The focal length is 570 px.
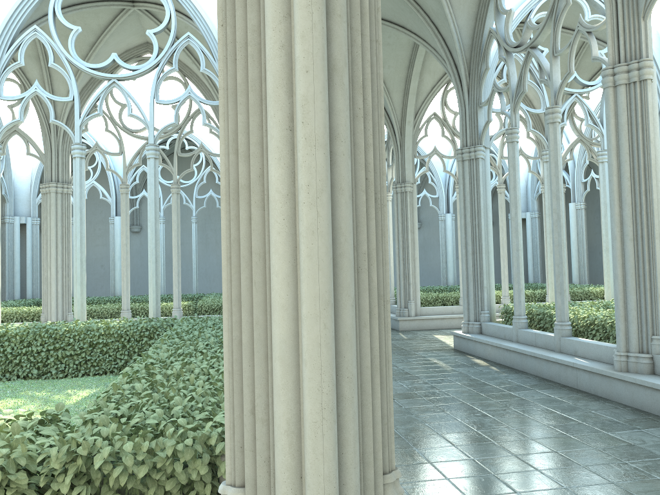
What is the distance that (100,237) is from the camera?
87.5 ft

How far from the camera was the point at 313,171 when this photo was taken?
83.1 inches

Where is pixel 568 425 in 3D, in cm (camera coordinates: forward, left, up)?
(587, -245, -183)

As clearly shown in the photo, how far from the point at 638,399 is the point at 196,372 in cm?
506

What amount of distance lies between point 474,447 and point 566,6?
662 cm

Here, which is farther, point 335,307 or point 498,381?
point 498,381

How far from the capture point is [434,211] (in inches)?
1165

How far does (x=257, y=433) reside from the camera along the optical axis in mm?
2215

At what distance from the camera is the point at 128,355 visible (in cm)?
938

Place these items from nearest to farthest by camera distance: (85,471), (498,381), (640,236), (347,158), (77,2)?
1. (347,158)
2. (85,471)
3. (640,236)
4. (498,381)
5. (77,2)

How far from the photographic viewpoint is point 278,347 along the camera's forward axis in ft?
7.11

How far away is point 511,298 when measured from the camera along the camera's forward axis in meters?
16.9

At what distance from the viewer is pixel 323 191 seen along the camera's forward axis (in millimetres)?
2115

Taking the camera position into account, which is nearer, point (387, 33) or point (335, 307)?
point (335, 307)

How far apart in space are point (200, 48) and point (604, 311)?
8328mm

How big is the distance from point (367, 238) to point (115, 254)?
21.9 meters

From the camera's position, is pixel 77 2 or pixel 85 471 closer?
pixel 85 471

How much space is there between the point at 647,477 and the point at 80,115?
1002 cm

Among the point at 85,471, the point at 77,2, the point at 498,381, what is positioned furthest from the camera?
the point at 77,2

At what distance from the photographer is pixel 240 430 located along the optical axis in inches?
89.6

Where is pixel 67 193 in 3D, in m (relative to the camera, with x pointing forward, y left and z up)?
(14.56, 6.68, 1.37)

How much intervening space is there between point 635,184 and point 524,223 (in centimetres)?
1991

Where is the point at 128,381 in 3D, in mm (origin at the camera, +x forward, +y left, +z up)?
(4037, 1422, -945)
